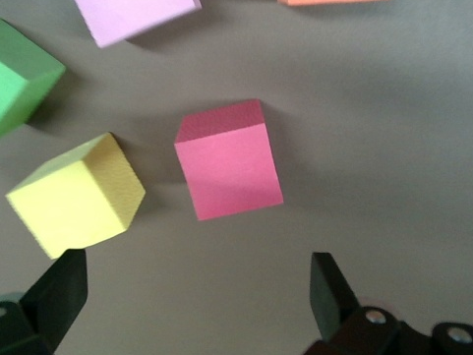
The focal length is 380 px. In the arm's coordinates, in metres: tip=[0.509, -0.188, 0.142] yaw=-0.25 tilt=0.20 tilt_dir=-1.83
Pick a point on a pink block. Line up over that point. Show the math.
Pink block: pixel (223, 147)
Spot straight below the gripper: (207, 180)
Offset right in the picture: about 0.012 m
Offset up in the picture: about 0.024 m
Picture right, in the arm's axes = (cos(yaw), sin(yaw)) = (cos(-0.25), sin(-0.25)) = (0.969, -0.247)
Picture up, in the arm's axes = (-sin(yaw), cos(yaw)) = (0.247, 0.969)
Move = offset right * picture right + offset up * picture up = 0.012 * (0.969, -0.247) + 0.024 * (0.247, 0.969) = (0.018, 0.020) m
Goal = tip + move = (0.509, -0.188) + (0.018, 0.020) = (0.527, -0.168) m
Length of the move = sqrt(0.018^2 + 0.020^2) = 0.027 m
Lined up to begin with (within 0.02 m)? 0.027 >= 0.02, so no
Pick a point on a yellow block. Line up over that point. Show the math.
Yellow block: pixel (79, 201)
Spot straight below the gripper: (207, 180)
Offset right in the picture: about -0.088 m
Offset up in the picture: about -0.014 m
Picture right, in the arm's axes = (cos(yaw), sin(yaw)) = (cos(-0.25), sin(-0.25)) = (0.969, -0.247)
Picture up, in the arm's axes = (-sin(yaw), cos(yaw)) = (0.247, 0.969)
Move = offset right * picture right + offset up * picture up = -0.088 * (0.969, -0.247) + (-0.014) * (0.247, 0.969) = (-0.089, 0.008) m
Goal = tip + move = (0.509, -0.188) + (-0.089, 0.008) = (0.420, -0.180) m
Length of the move = sqrt((-0.089)^2 + 0.008^2) = 0.089 m
Lined up to begin with (within 0.02 m)? 0.089 >= 0.02, so no
